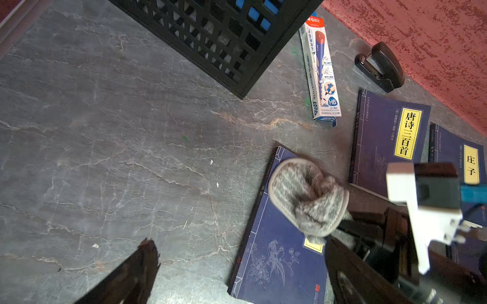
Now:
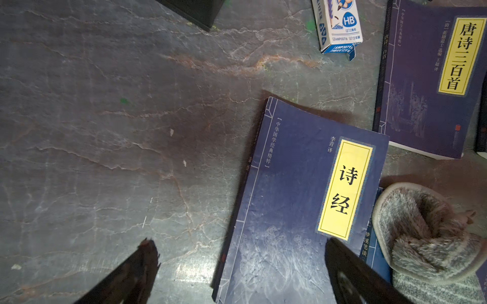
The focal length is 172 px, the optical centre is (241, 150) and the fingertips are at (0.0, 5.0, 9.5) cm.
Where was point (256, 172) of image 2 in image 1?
[267, 197]
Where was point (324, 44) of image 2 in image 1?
[316, 115]
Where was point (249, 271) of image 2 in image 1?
[256, 274]
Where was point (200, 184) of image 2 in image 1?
[226, 201]
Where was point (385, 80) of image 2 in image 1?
[357, 143]
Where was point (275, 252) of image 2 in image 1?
[275, 260]
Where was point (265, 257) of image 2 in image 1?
[268, 263]
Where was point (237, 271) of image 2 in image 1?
[248, 272]
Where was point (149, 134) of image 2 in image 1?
[197, 161]
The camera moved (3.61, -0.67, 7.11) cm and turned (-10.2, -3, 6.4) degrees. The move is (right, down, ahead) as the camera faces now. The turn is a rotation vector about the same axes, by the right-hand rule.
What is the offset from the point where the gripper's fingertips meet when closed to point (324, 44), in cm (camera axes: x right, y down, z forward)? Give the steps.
In image 1: (316, 115)
Lens distortion: small, but non-square pixels can throw off triangulation
Estimated depth ≈ 19.5 cm
Right of the camera ≈ 9.5 cm
Down from the camera ≈ -11.3 cm
Offset = (right, down, depth) - fingertips = (9.5, -11.3, 19.5) - (0.0, 5.0, 9.5) = (9.5, -16.3, 10.0) cm
Between the fingers? no
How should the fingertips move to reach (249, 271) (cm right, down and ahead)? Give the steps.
In image 1: (256, 274)
Lens distortion: small
Corrected for the turn = (256, 274) rotated by (10.2, 3, -6.4) degrees = (274, 231)
Disparity in y = 231 - 271 = -40 px
Pixels from centre = 231 - 150 = 81 px
Depth = (focal length · move down - pixels from centre · move ahead) / disparity = (172 · (-0.67) - 81 · 7.11) / (-40) = (-115.24 - 575.91) / (-40) = -691.15 / (-40) = 17.3 cm
Right of the camera ≈ 0.8 cm
Down from the camera ≈ 11.5 cm
Offset = (right, down, depth) - fingertips = (0.8, 11.5, 17.3) - (0.0, 5.0, 9.5) = (0.8, 6.5, 7.8) cm
Between the fingers? no
